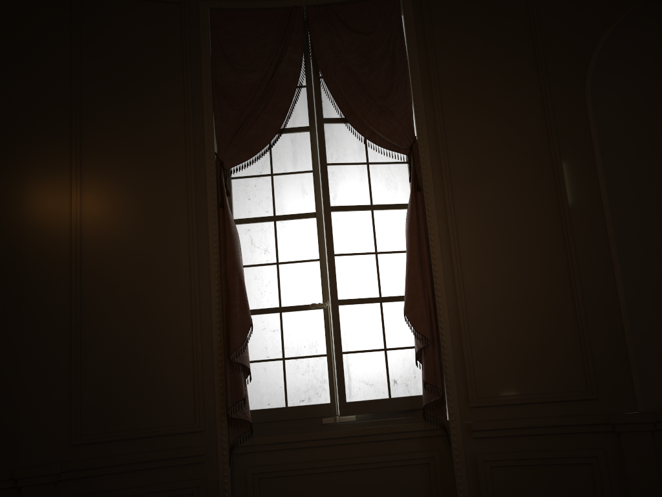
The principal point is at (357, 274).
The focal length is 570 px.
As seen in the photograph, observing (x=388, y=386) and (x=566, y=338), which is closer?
(x=566, y=338)

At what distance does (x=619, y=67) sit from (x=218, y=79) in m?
2.52

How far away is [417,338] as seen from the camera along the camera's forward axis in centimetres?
345

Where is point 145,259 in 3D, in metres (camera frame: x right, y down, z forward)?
(-1.27, -0.09, 3.44)

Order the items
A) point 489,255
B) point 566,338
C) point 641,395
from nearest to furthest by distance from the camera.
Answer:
point 641,395 → point 566,338 → point 489,255

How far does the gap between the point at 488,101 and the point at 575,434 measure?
2046 mm

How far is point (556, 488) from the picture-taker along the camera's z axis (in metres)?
3.15

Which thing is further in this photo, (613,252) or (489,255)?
(489,255)

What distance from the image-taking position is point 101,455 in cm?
316

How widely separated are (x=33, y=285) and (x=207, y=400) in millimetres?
1155

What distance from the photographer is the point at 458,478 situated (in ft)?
10.8

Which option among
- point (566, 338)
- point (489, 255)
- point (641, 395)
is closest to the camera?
point (641, 395)

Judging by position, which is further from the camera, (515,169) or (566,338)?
(515,169)

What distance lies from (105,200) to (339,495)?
90.2 inches

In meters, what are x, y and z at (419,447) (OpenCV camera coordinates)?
(0.39, 1.08, 3.60)

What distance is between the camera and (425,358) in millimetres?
3400

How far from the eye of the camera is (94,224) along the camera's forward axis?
133 inches

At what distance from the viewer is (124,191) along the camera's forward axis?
3480 millimetres

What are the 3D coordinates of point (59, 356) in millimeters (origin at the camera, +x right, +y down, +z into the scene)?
(-1647, 453, 3171)

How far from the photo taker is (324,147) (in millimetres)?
3823

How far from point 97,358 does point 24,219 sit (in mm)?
881

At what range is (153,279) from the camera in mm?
3434

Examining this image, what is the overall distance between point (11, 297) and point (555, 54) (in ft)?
11.2
